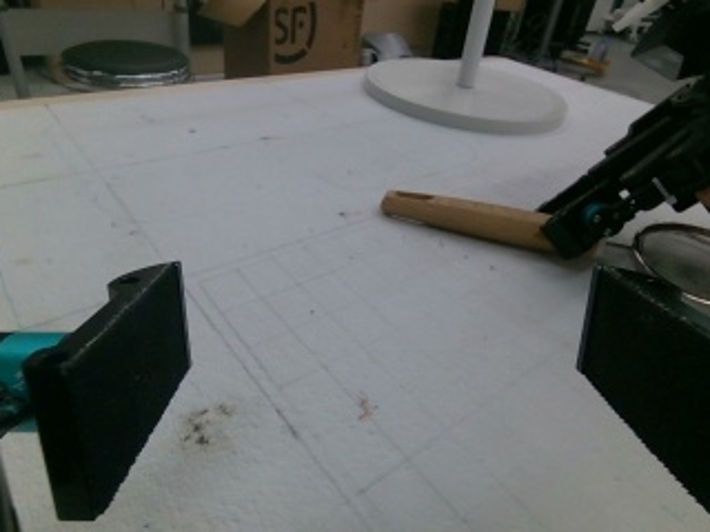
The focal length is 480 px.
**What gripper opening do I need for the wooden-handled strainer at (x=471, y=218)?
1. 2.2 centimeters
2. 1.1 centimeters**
1

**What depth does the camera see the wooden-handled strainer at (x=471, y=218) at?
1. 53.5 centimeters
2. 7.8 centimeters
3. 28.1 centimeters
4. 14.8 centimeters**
3

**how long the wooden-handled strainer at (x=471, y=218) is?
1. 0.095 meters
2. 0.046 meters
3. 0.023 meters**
1

